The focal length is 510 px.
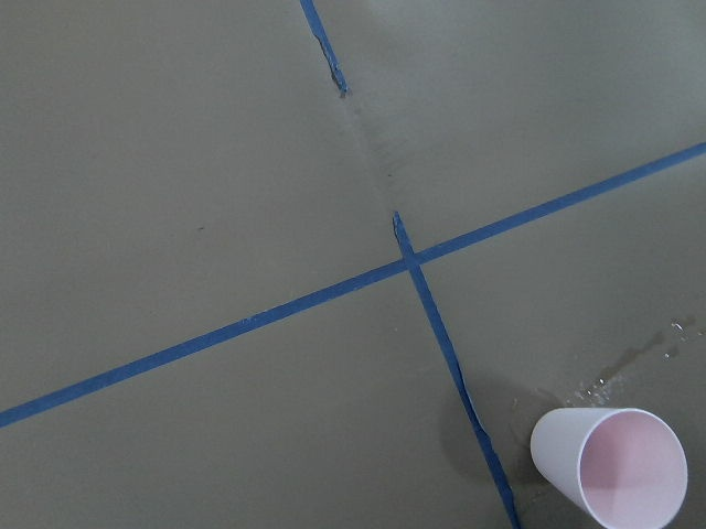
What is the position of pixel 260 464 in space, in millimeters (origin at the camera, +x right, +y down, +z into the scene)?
(-62, 133, 346)

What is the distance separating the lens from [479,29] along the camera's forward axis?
0.403 meters

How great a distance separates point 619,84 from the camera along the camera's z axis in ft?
1.326

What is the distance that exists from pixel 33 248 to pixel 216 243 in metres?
0.126

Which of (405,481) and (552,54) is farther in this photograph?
(552,54)

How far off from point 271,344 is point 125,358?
0.100 metres

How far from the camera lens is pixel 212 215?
36.7cm

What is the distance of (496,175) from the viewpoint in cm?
38.6

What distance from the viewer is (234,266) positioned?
1.192ft

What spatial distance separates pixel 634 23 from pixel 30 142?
18.65 inches

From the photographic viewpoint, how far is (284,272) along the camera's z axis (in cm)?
36.5

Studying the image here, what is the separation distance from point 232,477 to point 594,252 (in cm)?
30.4

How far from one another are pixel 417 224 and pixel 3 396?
1.006ft

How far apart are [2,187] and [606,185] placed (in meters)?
0.441

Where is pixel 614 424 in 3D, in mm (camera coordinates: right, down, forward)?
(174, 105, 341)

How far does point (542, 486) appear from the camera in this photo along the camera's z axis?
357 mm

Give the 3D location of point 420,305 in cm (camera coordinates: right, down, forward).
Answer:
(4.8, 2.8, 36.9)

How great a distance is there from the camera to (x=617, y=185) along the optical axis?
39.2cm

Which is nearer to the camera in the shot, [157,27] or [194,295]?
[194,295]

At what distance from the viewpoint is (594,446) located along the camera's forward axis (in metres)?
0.353

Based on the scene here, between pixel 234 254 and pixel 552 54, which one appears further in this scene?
pixel 552 54
